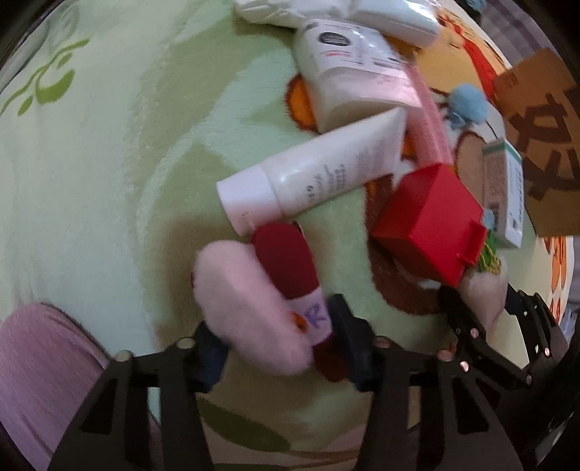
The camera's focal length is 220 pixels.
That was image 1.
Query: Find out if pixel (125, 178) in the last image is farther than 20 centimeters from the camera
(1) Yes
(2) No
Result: (2) No
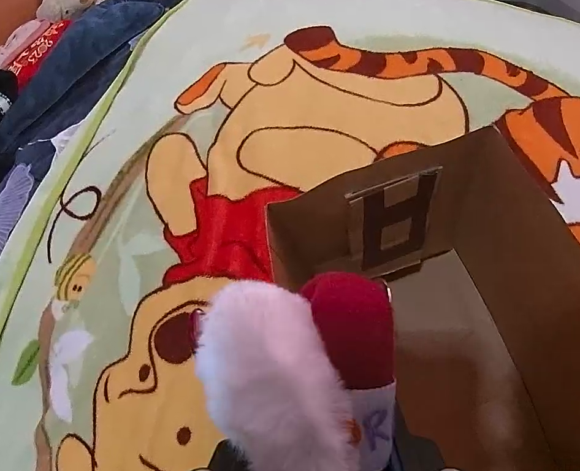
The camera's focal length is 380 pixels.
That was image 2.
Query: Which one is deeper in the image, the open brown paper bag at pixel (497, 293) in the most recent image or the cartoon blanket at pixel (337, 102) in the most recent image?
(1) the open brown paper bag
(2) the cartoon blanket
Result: (2) the cartoon blanket
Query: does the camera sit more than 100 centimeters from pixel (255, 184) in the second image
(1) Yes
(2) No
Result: (2) No
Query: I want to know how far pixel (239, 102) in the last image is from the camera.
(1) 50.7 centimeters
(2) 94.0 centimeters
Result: (1) 50.7 centimeters
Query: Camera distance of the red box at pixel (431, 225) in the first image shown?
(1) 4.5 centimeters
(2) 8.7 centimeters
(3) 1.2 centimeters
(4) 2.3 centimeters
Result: (2) 8.7 centimeters
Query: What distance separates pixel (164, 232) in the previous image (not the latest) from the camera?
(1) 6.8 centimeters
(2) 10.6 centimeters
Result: (2) 10.6 centimeters
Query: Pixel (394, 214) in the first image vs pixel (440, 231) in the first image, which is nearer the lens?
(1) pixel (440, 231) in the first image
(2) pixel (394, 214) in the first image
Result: (1) pixel (440, 231) in the first image
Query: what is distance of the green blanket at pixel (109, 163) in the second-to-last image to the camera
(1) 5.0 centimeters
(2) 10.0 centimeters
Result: (2) 10.0 centimeters
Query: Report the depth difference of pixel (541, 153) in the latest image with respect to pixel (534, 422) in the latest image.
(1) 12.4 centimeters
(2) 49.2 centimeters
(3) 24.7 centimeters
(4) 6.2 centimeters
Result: (1) 12.4 centimeters
